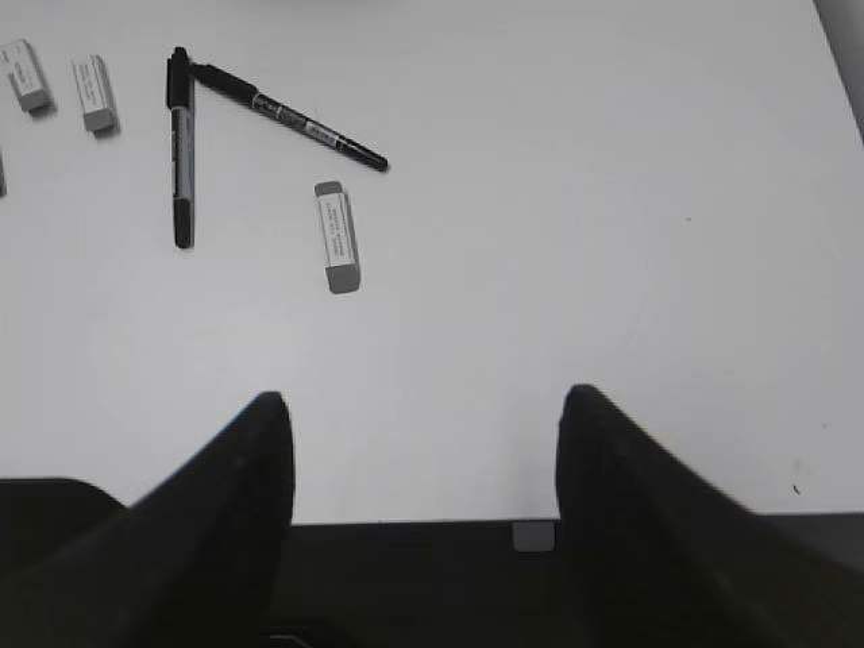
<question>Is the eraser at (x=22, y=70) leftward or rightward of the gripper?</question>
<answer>Left for the eraser at (x=22, y=70).</answer>
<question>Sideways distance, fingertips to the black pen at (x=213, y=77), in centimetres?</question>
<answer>12.4 cm left to line up with the black pen at (x=213, y=77).</answer>
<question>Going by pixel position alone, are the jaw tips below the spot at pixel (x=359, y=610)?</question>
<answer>No.</answer>
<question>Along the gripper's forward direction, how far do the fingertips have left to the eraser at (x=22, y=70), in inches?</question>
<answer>Roughly 13.1 in ahead of the tips.</answer>
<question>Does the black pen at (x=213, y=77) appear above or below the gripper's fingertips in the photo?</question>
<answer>The black pen at (x=213, y=77) appears above the gripper's fingertips in the photo.</answer>
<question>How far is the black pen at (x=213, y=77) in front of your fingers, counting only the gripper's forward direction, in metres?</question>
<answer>0.331 m forward.</answer>
